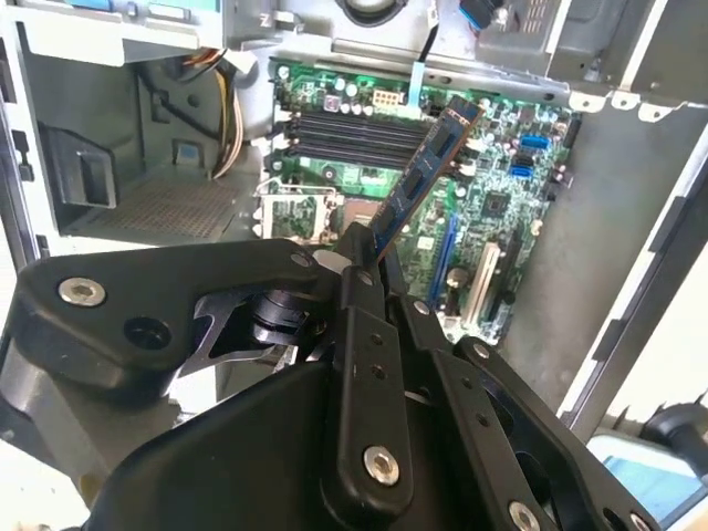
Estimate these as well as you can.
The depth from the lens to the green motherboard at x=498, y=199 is 38.1 cm.
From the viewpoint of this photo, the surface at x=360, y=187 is 37.6 cm away.
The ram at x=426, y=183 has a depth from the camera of 13.4 cm.
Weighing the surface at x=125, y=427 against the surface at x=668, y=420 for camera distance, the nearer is the surface at x=125, y=427.
